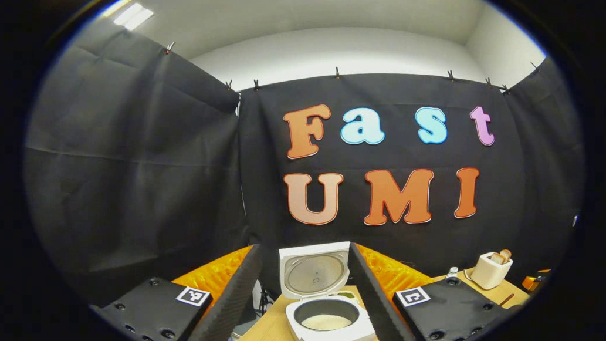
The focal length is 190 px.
ok so the surface at column 234, row 98 and the surface at column 196, row 77, which one is further away from the camera in this shot
=> The surface at column 234, row 98 sits farther back.
Which is farther from the spot the photo was taken from, the surface at column 198, row 157 or the surface at column 183, row 266?
=> I think the surface at column 198, row 157.
How far away from the viewer does the surface at column 183, row 134 sit?
=> Maybe 73.7 centimetres.
Distance of the surface at column 180, row 134 from the lens?
=> I'd estimate 71.4 centimetres.
Checking: how far is the surface at column 232, row 192 from my camera right now?
=> About 104.3 centimetres from the camera.
Estimate the real-world distance between the surface at column 196, row 77 and the surface at column 198, row 157.
=> They're about 50.6 centimetres apart.
